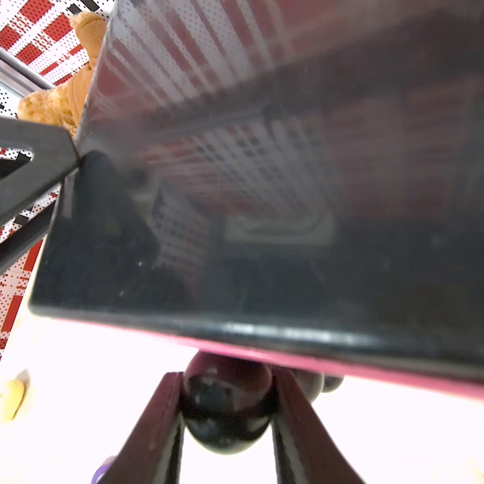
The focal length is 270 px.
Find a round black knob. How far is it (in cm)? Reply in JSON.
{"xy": [228, 397], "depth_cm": 7.2}
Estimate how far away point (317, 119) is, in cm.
6.5
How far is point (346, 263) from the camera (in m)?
0.051
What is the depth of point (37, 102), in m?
0.434
